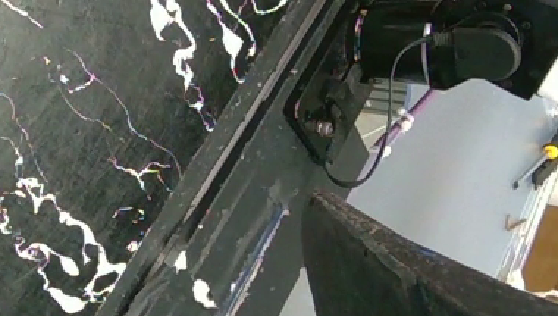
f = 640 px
| estimated depth of the surface at (234, 158) | 0.41 metres |
| est. distance the surface at (375, 206) to the surface at (245, 202) | 0.17 metres |
| the surface at (53, 71) camera range | 0.29 metres |
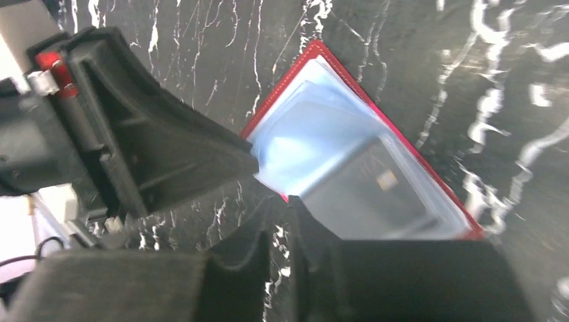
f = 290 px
| estimated depth of the surface at (408, 68) | 0.17 metres |
| est. distance the surface at (15, 58) to the surface at (408, 68) | 0.19 metres |
| the surface at (15, 58) camera range | 0.12 metres |
